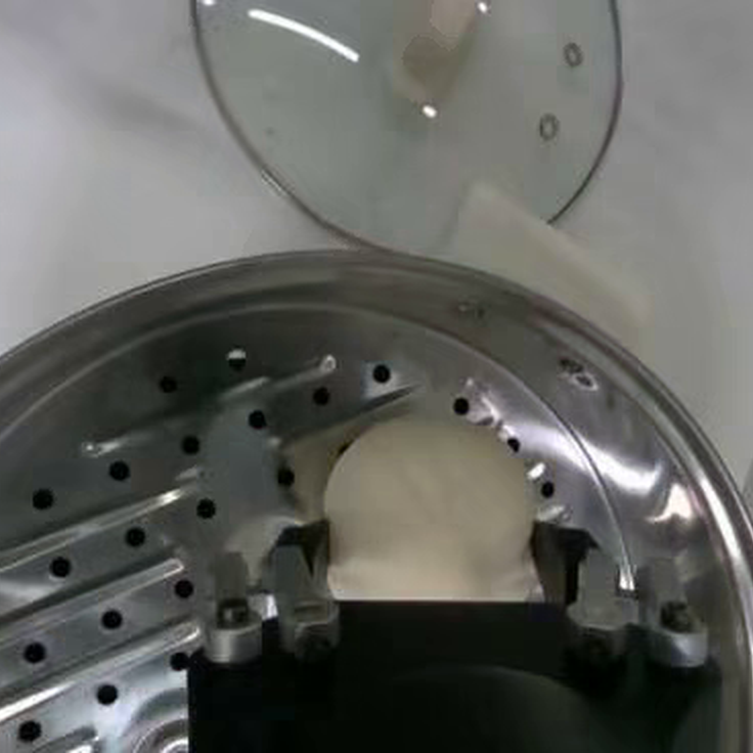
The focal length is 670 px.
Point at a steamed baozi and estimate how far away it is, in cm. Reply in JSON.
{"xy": [424, 512], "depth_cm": 22.8}
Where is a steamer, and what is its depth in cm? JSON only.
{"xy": [66, 512], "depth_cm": 21.8}
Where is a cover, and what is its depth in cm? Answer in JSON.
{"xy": [404, 93], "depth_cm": 41.1}
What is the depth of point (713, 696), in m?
0.142
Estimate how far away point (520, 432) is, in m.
0.262
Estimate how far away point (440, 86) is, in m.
0.414
